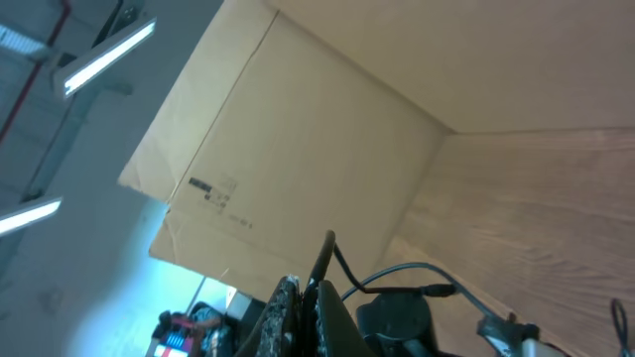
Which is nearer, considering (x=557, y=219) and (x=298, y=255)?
(x=557, y=219)

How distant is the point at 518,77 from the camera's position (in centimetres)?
58.7

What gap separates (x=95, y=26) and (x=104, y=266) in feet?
7.741

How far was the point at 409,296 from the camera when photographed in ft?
1.016

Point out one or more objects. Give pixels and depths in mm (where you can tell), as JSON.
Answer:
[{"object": "cardboard box", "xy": [297, 129], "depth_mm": 963}, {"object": "thin black cable", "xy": [322, 255]}]

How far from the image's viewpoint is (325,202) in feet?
3.301

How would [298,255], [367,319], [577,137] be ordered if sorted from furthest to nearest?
[298,255]
[577,137]
[367,319]

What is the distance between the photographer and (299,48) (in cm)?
93.9

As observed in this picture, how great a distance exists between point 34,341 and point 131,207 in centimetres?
164.5

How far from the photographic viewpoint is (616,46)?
0.419 meters

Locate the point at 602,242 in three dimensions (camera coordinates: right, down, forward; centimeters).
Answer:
(46.0, 10.5, 50.9)

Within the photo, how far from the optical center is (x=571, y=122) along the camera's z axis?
62.8 centimetres

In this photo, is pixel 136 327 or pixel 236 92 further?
pixel 136 327

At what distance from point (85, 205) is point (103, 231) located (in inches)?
12.54

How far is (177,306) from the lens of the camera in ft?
11.495

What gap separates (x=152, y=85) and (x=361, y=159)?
10.244ft

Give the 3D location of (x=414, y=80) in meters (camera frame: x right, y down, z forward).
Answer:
(0.259, -0.250, 0.833)

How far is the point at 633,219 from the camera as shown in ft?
1.596
